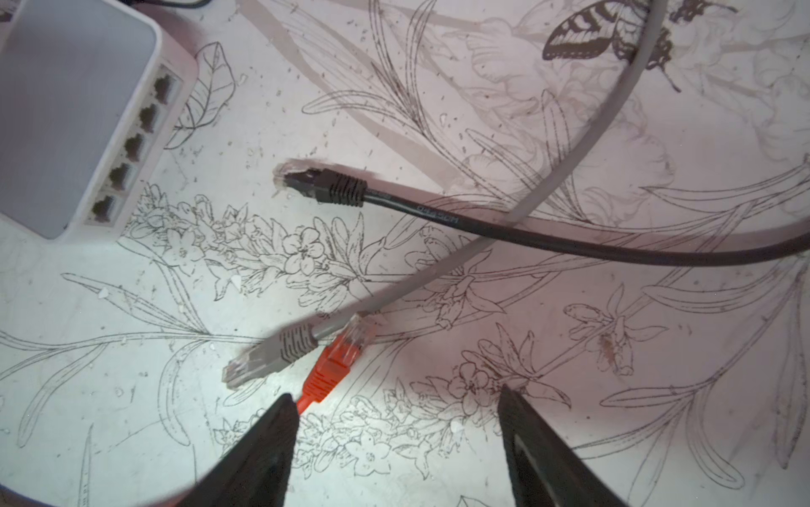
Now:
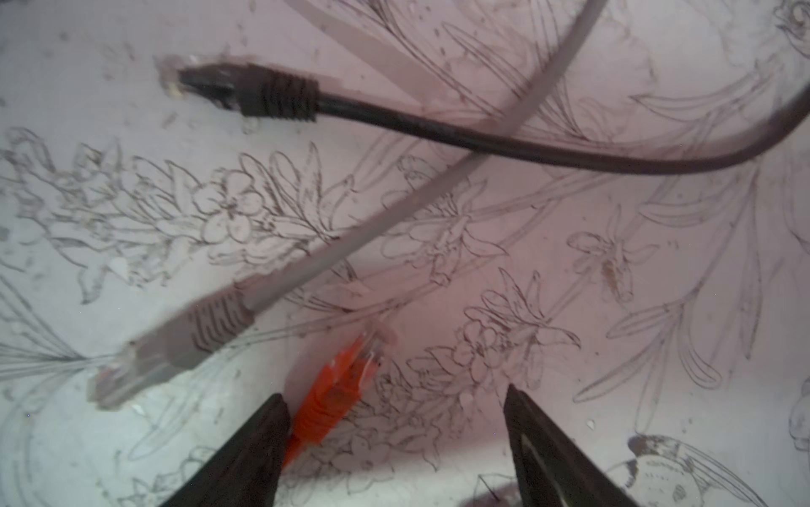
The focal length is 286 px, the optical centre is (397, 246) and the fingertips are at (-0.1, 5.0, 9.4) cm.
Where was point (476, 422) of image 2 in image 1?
[463, 448]
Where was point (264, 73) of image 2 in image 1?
[333, 176]
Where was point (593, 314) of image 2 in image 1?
[587, 380]
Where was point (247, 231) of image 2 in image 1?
[311, 268]
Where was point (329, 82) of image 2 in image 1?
[375, 175]
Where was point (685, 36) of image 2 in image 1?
[710, 133]
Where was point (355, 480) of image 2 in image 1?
[360, 465]
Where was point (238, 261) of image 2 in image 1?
[303, 288]
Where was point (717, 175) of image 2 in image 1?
[746, 268]
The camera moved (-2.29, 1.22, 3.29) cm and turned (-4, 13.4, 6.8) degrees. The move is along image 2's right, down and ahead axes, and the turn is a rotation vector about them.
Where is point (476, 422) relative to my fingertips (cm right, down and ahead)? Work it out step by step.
Match in image 1: (463, 448)
Lens distortion: small
Corrected for the turn = (463, 448) rotated by (4, -13.4, -6.8) degrees = (414, 409)
Disparity in x = 414 − 476 = -62 px
Pixels from centre = 414 − 397 = 17 px
Depth = (focal length × move right − pixels from centre × move ahead) ÷ disparity = (286 × (-2.29) − 17 × 3.29) ÷ (-62) = (-654.94 − 55.93) ÷ (-62) = -710.87 ÷ (-62) = 11.5 cm
Right of the camera ≈ 3.2 cm
Down from the camera ≈ 6.6 cm
From the fingertips = (right, down, depth) − fingertips = (3.2, 6.6, 11.5) − (-0.1, 5.0, 9.4) = (3.3, 1.6, 2.1) cm
Between the fingers? no
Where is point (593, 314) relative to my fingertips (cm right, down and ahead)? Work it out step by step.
Match in image 1: (587, 380)
Lens distortion: small
Corrected for the turn = (587, 380) rotated by (4, -13.4, -6.8) degrees = (510, 326)
Disparity in x = 510 − 593 = -83 px
Pixels from centre = 510 − 397 = 113 px
Depth = (focal length × move right − pixels from centre × move ahead) ÷ disparity = (286 × (-2.29) − 113 × 3.29) ÷ (-83) = (-654.94 − 371.77) ÷ (-83) = -1026.71 ÷ (-83) = 12.4 cm
Right of the camera = (x − centre x) × depth ÷ focal length = (593 − 397) × 12.4 ÷ 286 = 8.5 cm
Down from the camera = (y − centre y) × depth ÷ focal length = (314 − 246) × 12.4 ÷ 286 = 2.9 cm
From the fingertips = (right, down, depth) − fingertips = (8.5, 2.9, 12.4) − (-0.1, 5.0, 9.4) = (8.6, -2.1, 3.0) cm
Between the fingers? no
